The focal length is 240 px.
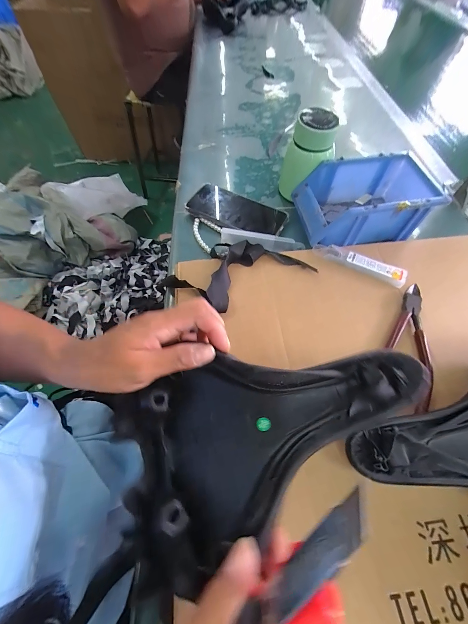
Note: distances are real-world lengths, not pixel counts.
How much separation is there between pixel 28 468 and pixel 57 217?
3.937ft

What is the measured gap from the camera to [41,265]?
1100 millimetres

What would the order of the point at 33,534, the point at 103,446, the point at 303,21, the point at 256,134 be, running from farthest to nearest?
the point at 303,21 → the point at 256,134 → the point at 103,446 → the point at 33,534

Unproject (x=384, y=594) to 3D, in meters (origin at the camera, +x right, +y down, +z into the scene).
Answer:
(0.120, 0.225, 0.194)

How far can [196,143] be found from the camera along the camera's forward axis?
21.55 inches

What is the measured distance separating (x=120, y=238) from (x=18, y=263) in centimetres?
43.8

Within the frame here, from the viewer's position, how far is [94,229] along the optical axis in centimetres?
116.3

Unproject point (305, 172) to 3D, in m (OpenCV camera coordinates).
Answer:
(0.122, -0.237, 0.413)

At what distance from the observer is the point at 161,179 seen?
1.63 meters

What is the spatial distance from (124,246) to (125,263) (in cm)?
8.7

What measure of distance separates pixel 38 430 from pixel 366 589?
301mm

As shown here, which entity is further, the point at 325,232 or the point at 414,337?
the point at 325,232

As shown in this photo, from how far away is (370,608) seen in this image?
19.0 centimetres

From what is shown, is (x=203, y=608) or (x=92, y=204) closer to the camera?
(x=203, y=608)

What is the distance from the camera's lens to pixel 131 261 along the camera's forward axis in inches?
51.00

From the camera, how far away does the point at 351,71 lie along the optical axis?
2.814 feet

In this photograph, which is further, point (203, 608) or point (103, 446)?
point (103, 446)

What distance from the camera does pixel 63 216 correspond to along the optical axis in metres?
1.07

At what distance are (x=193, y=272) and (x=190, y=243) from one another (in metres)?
0.05

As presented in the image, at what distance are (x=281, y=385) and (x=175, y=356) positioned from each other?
89 mm

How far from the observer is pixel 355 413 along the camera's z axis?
181 millimetres

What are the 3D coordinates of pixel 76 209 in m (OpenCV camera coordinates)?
(-0.795, -0.516, 1.231)

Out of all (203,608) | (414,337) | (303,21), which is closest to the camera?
(203,608)
